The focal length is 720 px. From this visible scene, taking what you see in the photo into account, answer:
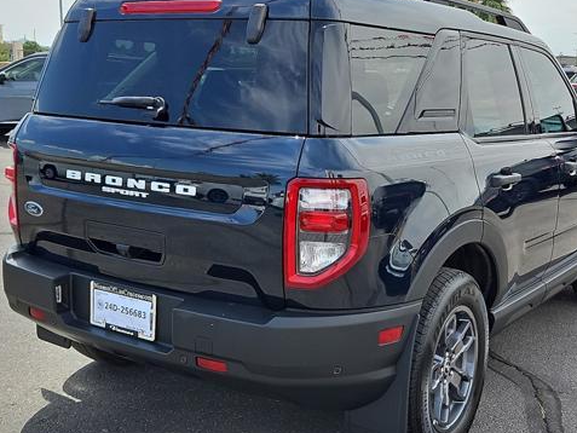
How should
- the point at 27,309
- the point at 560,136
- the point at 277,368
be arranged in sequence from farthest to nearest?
the point at 560,136 > the point at 27,309 > the point at 277,368

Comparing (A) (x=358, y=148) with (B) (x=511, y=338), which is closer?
(A) (x=358, y=148)

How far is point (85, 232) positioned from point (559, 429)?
2.30 meters

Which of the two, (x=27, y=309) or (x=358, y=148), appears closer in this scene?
(x=358, y=148)

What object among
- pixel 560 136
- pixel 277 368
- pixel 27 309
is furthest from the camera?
pixel 560 136

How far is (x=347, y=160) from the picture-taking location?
2.41 meters

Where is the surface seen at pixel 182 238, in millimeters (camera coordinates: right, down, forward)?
(-384, 81, 2580)

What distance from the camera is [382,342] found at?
2.55m

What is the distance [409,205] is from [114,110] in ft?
4.05

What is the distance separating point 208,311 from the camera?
252 centimetres

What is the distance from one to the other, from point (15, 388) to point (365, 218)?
2137 mm

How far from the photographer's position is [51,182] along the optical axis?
9.63ft

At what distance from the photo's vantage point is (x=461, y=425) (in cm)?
308

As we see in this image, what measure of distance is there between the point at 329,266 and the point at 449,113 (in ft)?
3.44

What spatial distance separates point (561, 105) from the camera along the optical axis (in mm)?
4347

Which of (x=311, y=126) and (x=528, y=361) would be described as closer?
(x=311, y=126)

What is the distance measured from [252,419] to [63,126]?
1575mm

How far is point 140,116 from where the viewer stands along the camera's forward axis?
278 cm

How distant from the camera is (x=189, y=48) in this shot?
9.11ft

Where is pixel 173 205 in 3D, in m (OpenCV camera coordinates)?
(-0.42, -0.04, 2.59)

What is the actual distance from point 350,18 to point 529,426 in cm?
205

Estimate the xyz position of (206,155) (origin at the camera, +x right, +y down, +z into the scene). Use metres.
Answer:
(-0.29, -0.22, 2.53)

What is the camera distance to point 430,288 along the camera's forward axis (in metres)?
2.83
